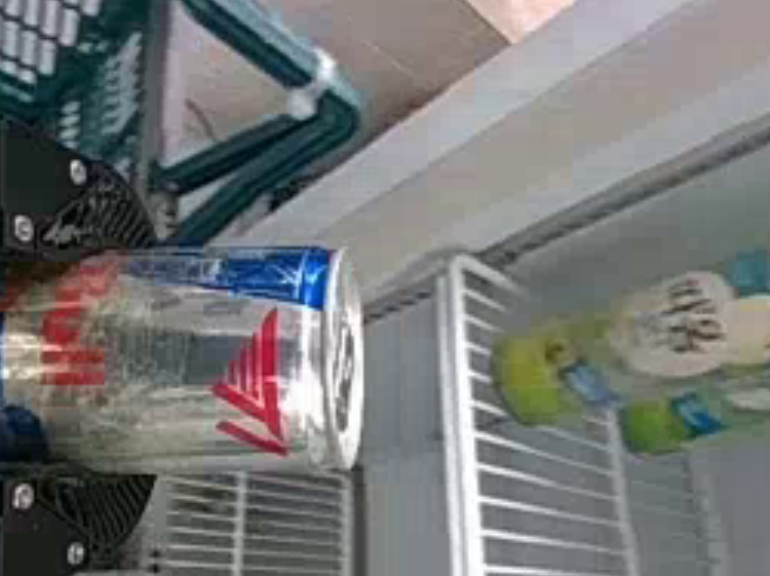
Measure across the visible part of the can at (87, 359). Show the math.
Physical size ≈ 4.6 cm
Endpoints: (86, 261), (90, 468)
Size in the image = √((90 - 86)² + (468 - 261)²) = 207 px
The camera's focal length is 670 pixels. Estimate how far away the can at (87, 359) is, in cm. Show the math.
Distance from the camera = focal length · physical size / size in the image = 670 · 4.6 / 207 = 14.9 cm
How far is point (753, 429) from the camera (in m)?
0.42
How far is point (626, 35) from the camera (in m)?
0.26
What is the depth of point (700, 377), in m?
0.31
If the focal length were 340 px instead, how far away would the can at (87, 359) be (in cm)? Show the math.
Distance from the camera = focal length · physical size / size in the image = 340 · 4.6 / 207 = 7.6 cm
